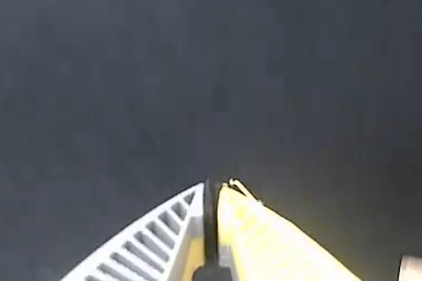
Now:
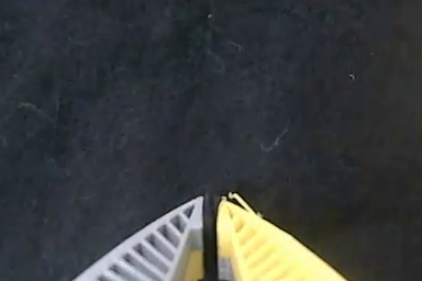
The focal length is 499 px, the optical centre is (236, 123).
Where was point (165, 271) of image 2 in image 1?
on the gripper
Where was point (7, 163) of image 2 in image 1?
out of view
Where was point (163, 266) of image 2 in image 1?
on the gripper
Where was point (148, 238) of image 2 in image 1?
on the gripper
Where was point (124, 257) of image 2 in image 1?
on the gripper
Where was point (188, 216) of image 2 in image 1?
on the gripper
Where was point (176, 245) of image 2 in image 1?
on the gripper
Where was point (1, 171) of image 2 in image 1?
out of view
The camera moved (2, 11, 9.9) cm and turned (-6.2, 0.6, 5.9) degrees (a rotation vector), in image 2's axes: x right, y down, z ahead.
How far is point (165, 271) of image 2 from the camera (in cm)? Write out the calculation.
Same point in image 1: it moves with the camera, so can't triangulate
Estimated depth ≈ 10.0 cm
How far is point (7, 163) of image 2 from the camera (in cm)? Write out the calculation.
Same point in image 1: out of view, so can't triangulate
Estimated depth ≈ 13.7 cm
